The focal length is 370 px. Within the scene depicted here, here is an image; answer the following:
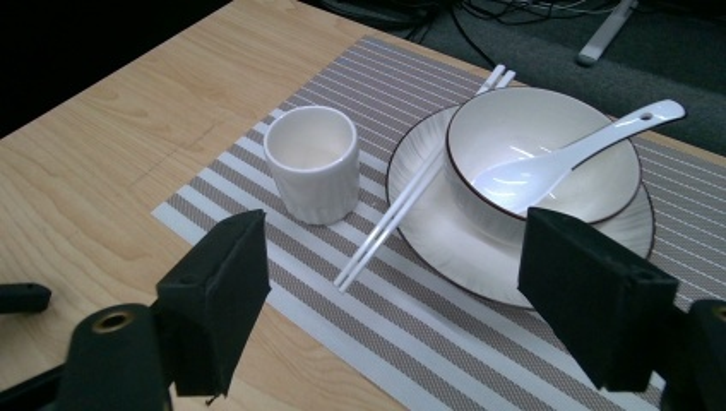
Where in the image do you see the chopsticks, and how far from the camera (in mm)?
(403,206), 254 mm

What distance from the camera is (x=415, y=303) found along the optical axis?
0.251 metres

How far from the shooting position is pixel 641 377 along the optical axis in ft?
0.228

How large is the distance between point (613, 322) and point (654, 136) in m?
0.352

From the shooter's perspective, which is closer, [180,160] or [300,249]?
[300,249]

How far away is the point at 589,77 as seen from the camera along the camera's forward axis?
1.407 metres

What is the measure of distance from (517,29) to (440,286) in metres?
1.693

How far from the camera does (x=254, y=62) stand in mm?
409

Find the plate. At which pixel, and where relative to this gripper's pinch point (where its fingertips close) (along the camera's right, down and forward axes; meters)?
(428,238), offset (0.039, 0.015, 0.155)

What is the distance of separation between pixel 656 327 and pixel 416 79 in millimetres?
352

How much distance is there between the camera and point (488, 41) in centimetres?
155.2

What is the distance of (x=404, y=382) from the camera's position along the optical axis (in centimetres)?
22.4

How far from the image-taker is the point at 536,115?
0.866ft

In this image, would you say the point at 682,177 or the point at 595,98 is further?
the point at 595,98

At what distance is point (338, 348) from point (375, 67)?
0.949 ft

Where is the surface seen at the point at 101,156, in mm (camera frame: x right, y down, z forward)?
(-237, -46, 336)

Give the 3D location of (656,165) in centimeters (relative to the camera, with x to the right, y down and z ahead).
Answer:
(25.0, -3.5, 31.2)

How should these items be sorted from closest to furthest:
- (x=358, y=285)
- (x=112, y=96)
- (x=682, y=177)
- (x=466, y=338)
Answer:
(x=466, y=338) → (x=358, y=285) → (x=682, y=177) → (x=112, y=96)

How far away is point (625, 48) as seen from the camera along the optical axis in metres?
1.502
